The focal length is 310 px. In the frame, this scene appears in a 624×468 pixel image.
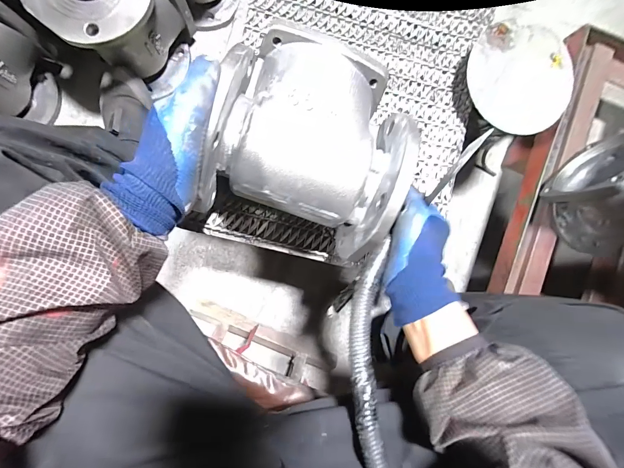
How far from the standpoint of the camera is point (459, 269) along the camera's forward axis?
71.3 centimetres

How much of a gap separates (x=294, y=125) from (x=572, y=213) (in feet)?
1.873

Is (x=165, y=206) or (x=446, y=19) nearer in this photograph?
(x=165, y=206)

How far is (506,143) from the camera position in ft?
2.314

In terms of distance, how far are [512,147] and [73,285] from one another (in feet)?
2.643

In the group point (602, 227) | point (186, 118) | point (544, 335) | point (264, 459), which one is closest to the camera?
point (186, 118)

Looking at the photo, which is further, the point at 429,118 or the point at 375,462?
the point at 429,118

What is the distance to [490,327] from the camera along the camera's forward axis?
0.326 metres

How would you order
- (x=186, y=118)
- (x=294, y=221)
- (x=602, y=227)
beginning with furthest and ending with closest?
(x=602, y=227) → (x=294, y=221) → (x=186, y=118)

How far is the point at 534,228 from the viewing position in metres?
0.595

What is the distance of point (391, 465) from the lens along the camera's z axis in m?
0.292

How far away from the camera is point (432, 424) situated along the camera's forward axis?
0.246 metres

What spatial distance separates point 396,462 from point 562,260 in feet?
2.170

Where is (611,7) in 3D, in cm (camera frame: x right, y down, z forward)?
(70.9, -53.5, 73.4)

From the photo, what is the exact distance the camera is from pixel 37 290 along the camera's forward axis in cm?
19.5

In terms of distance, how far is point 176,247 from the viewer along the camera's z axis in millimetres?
634

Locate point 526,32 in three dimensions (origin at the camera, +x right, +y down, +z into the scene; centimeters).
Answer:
(31.5, -29.6, 45.6)

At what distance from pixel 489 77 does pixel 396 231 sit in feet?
1.053

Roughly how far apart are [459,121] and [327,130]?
28.9 cm

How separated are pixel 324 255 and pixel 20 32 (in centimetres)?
60.1

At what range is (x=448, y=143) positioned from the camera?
0.487 metres

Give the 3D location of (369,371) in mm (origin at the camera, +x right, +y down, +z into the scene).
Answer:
(52, 126, 284)

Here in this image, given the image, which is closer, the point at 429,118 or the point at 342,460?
the point at 342,460
